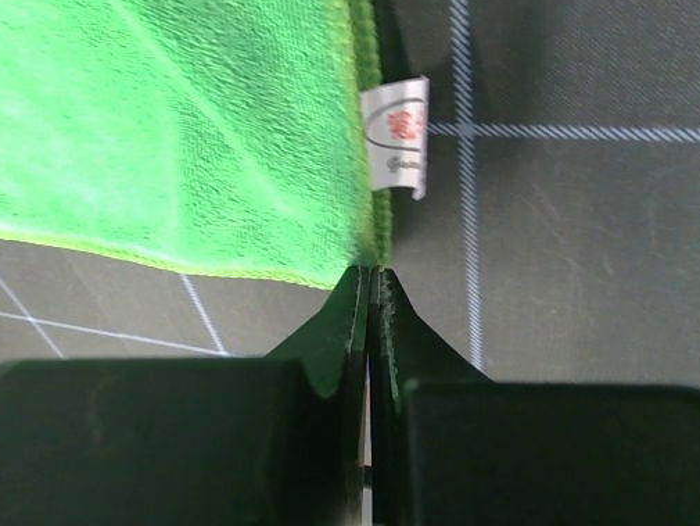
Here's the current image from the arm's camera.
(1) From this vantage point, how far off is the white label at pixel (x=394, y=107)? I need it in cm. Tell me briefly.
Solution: Looks like 11.8 centimeters.
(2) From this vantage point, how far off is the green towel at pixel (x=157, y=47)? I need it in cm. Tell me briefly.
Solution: Looks like 12.4 centimeters.
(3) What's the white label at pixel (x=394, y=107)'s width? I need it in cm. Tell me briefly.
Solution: My estimate is 1.3 centimeters.
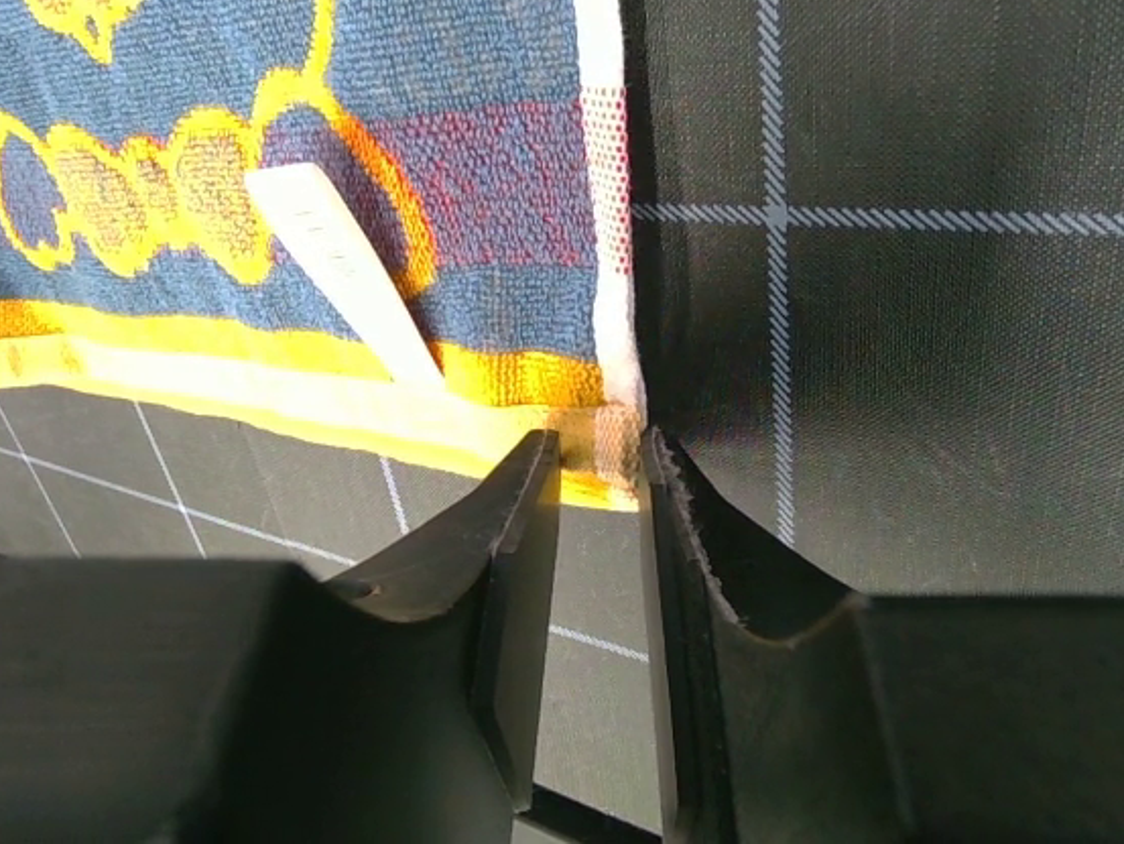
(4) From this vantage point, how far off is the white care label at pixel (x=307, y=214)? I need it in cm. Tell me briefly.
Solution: Looks like 15.0 centimeters.
